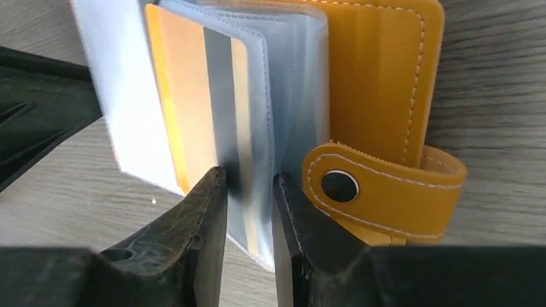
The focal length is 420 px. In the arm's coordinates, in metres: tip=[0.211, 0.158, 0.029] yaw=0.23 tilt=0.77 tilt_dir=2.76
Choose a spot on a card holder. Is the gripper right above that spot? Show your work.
Card holder: at (405, 175)
Where the gripper would land: (248, 178)
Offset right in the picture ~ 0.055 m
Offset up in the picture ~ 0.026 m
Picture right, in the arm's axes = (cos(yaw), sin(yaw)) = (cos(0.23), sin(0.23)) = (0.974, 0.228)
Picture up, in the arm's axes = (-sin(yaw), cos(yaw)) = (-0.228, 0.974)
Move = offset right * picture right + offset up * picture up = 0.055 * (0.974, 0.228) + 0.026 * (-0.228, 0.974) = (0.048, 0.038) m
Target = tip + move = (0.211, 0.158) + (0.048, 0.038) = (0.259, 0.196) m
Distance to move = sqrt(0.048**2 + 0.038**2) = 0.061 m
Lined up (within 0.02 m)? 0.061 >= 0.02, so no
